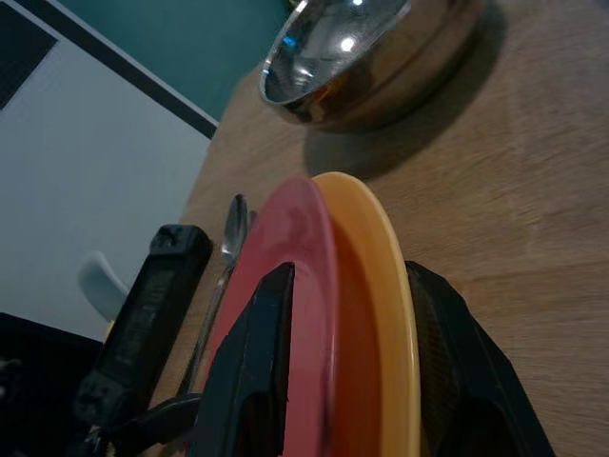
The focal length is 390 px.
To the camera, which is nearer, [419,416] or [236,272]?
[419,416]

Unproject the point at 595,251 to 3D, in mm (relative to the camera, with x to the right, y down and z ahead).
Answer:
(108, 11, 142)

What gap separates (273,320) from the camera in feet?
0.27

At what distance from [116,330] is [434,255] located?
33.4cm

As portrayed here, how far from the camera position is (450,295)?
86 mm

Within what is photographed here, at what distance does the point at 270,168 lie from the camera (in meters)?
0.39

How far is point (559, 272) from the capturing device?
147 mm

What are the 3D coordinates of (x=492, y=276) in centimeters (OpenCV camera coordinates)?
(8.1, 2.3, 16.5)

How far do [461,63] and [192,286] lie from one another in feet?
0.99

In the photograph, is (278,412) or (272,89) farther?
(272,89)

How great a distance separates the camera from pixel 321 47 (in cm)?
31.6

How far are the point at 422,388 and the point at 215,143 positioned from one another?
53.5cm

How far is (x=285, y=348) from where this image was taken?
0.08 meters

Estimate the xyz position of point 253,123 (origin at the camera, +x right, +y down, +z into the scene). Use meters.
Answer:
(-0.064, -0.127, 0.493)

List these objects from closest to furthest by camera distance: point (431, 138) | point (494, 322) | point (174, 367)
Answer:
point (494, 322), point (431, 138), point (174, 367)

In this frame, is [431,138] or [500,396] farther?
[431,138]

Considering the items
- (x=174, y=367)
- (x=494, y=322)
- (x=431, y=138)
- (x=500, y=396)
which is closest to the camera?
(x=500, y=396)

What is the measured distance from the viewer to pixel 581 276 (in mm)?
141

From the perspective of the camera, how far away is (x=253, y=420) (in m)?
0.07

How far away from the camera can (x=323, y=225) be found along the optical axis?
0.13 m

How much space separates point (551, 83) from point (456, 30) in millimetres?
57

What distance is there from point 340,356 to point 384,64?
0.17 metres
